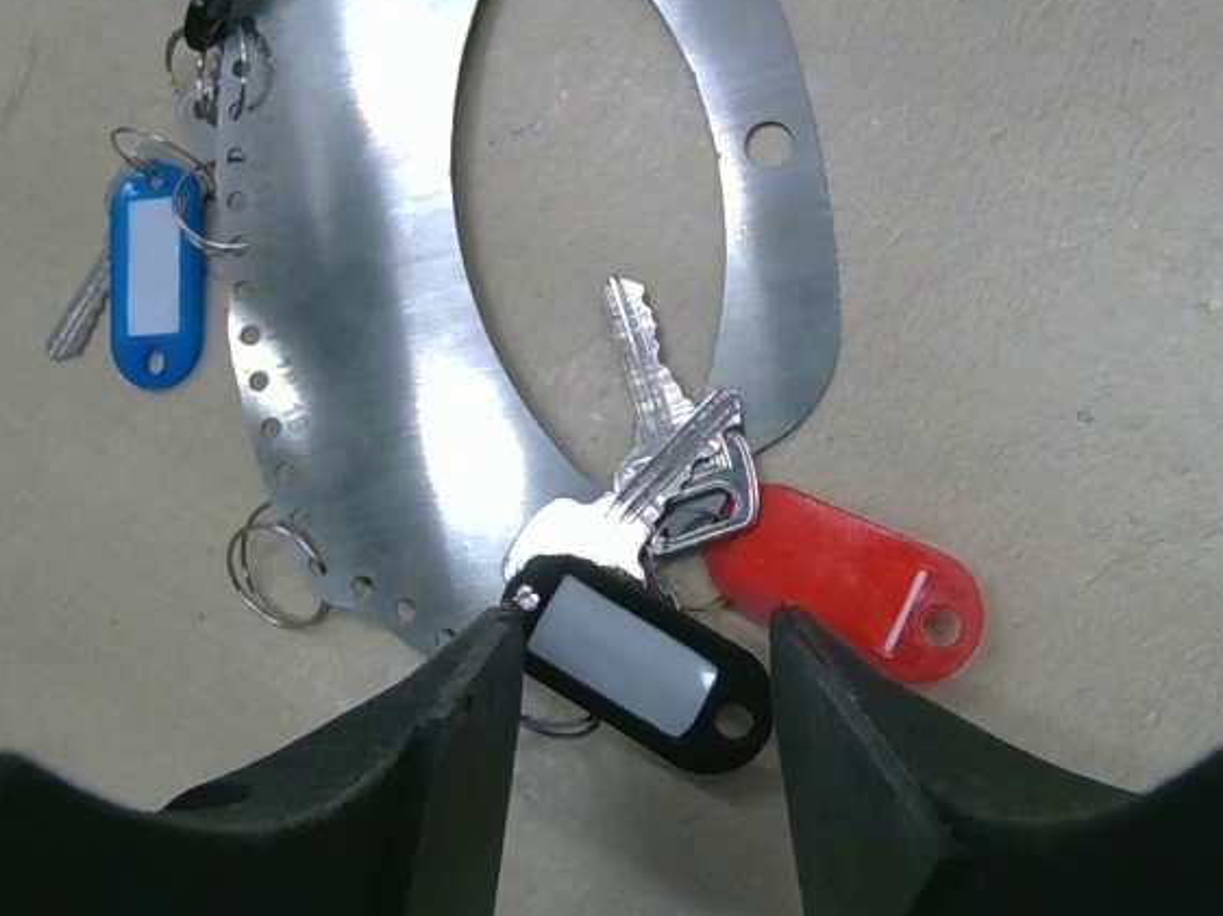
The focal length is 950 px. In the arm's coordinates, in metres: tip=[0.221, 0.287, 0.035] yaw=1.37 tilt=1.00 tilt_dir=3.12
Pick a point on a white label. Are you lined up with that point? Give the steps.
White label: at (151, 296)
Where the gripper would land if lowered straight down: (662, 616)
Error right in the image ≈ -0.114 m
Error up in the image ≈ 0.067 m
Image right, in the arm's axes = (cos(yaw), sin(yaw)) = (cos(1.37), sin(1.37)) = (0.199, 0.980)
Image up, in the arm's axes = (-sin(yaw), cos(yaw)) = (-0.980, 0.199)
Move = error right * image right + error up * image up = -0.114 * (0.199, 0.980) + 0.067 * (-0.980, 0.199) = (-0.088, -0.098) m
Goal = tip + move = (0.221, 0.287) + (-0.088, -0.098) = (0.133, 0.189) m
Length of the move = sqrt((-0.088)^2 + (-0.098)^2) = 0.132 m
Lined up (within 0.02 m)? 0.132 >= 0.02, so no
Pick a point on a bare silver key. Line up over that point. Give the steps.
Bare silver key: at (81, 316)
Where the gripper would land if lowered straight down: (662, 616)
Error right in the image ≈ -0.136 m
Error up in the image ≈ 0.065 m
Image right, in the arm's axes = (cos(yaw), sin(yaw)) = (cos(1.37), sin(1.37)) = (0.199, 0.980)
Image up, in the arm's axes = (-sin(yaw), cos(yaw)) = (-0.980, 0.199)
Move = error right * image right + error up * image up = -0.136 * (0.199, 0.980) + 0.065 * (-0.980, 0.199) = (-0.091, -0.120) m
Goal = tip + move = (0.221, 0.287) + (-0.091, -0.120) = (0.130, 0.167) m
Length of the move = sqrt((-0.091)^2 + (-0.120)^2) = 0.151 m
Lined up to begin with (within 0.02 m)? 0.151 >= 0.02, so no
